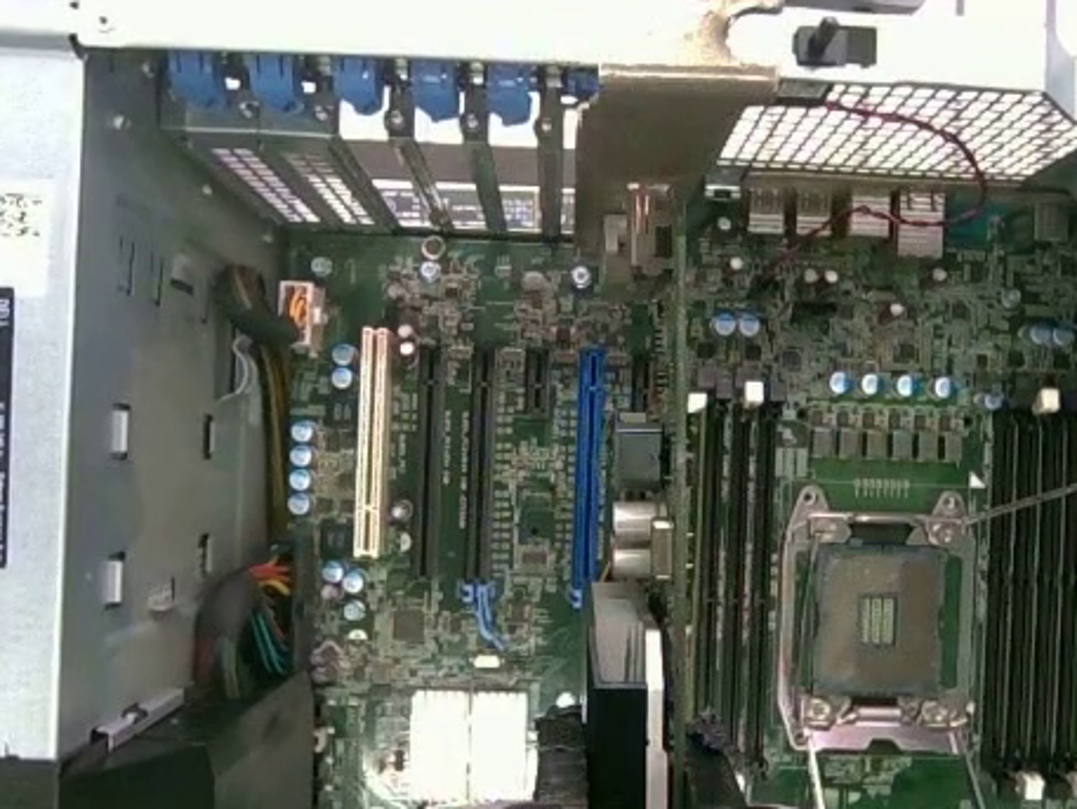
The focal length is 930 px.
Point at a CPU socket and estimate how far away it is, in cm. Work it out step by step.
Position in the image: (875, 593)
Edges: (871, 744), (879, 513)
Apparent size = √((879 − 871)² + (744 − 513)²) = 231 px
Actual size ≈ 8.9 cm
Distance from the camera = focal length × actual size / apparent size = 930 × 8.9 / 231 = 35.8 cm
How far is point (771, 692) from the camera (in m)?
0.361
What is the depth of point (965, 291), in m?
0.367
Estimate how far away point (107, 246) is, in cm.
22.6
